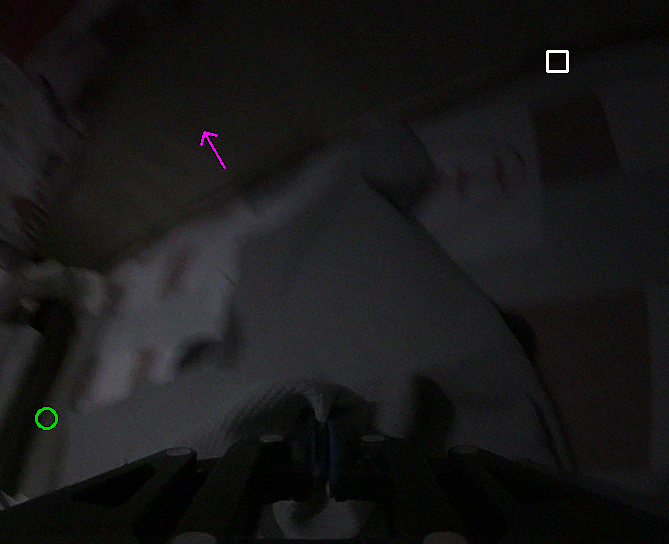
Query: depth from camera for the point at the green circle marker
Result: The point at the green circle marker sits about 19.8 inches away.
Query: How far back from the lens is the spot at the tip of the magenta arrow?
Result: It's roughly 15.6 inches from the lens.
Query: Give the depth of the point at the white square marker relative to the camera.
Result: 8.9 inches or so.
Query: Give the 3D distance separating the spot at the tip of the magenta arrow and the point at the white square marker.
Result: roughly 12.7 inches
